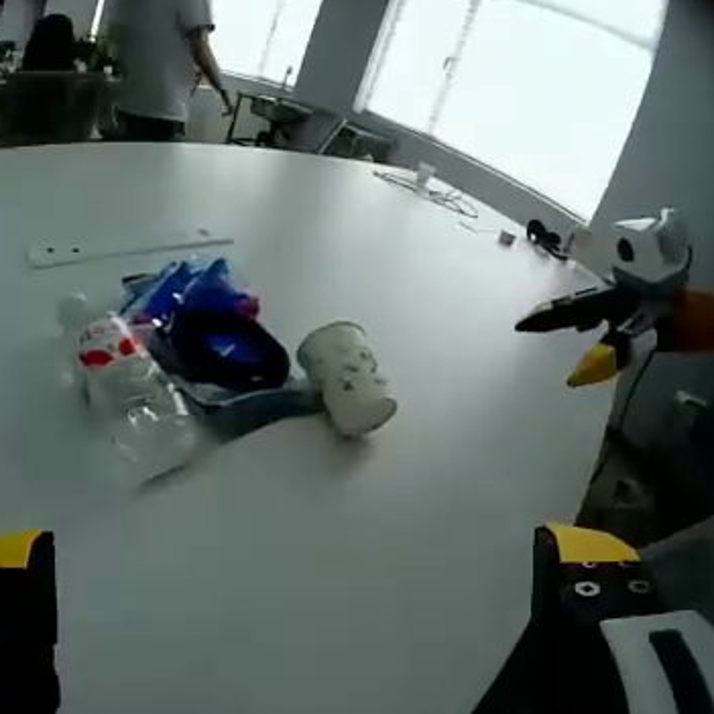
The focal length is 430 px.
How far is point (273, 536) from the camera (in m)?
0.263
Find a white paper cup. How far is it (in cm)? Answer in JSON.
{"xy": [338, 361], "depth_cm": 35.0}
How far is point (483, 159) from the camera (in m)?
2.199
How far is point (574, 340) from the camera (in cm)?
73.3
